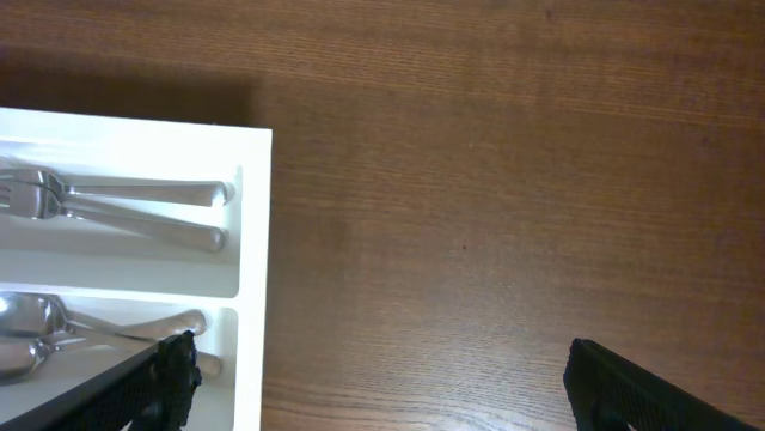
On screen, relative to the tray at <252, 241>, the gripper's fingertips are lower.
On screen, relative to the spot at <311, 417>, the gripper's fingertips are higher.
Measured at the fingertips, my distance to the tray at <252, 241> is 0.190 m.
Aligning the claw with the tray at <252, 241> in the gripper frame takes 0.087 m left and 0.055 m down.
